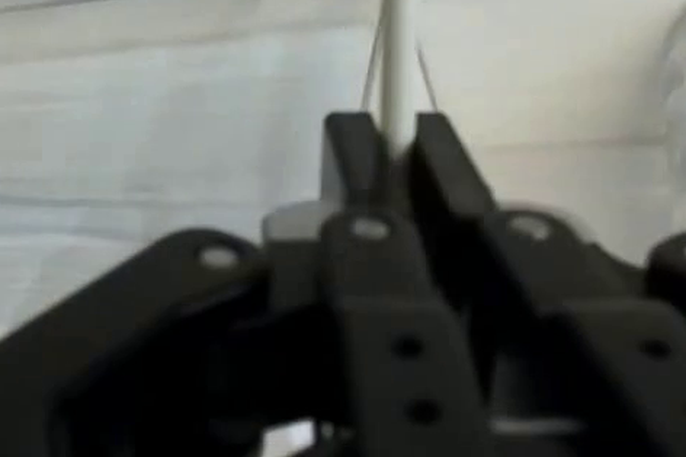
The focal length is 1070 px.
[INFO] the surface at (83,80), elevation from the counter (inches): 1.1
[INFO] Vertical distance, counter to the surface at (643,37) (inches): 0.0
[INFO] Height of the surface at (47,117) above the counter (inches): 2.1
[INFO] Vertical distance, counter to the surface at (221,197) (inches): 4.3
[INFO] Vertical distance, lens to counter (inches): 13.9
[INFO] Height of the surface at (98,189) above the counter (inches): 4.0
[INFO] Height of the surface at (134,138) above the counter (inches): 2.8
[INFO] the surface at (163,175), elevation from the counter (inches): 3.8
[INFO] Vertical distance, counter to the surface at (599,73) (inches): 0.0
